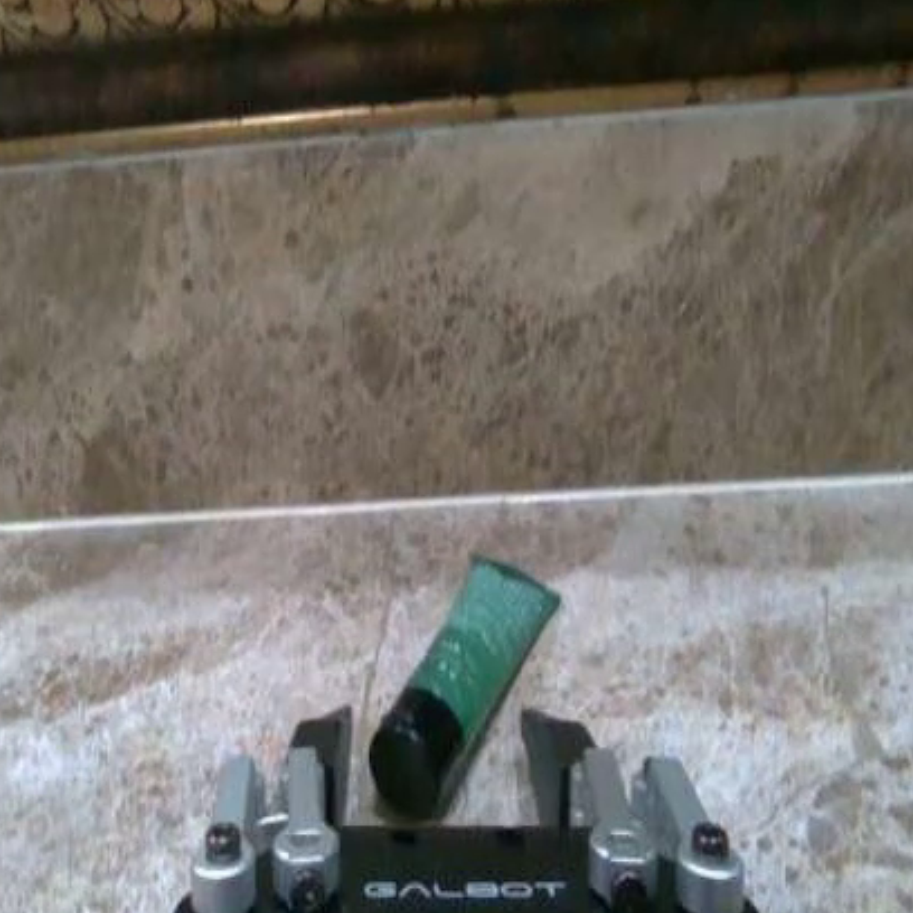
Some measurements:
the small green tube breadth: 1.2 inches.
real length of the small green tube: 3.6 inches.
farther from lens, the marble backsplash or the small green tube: The marble backsplash.
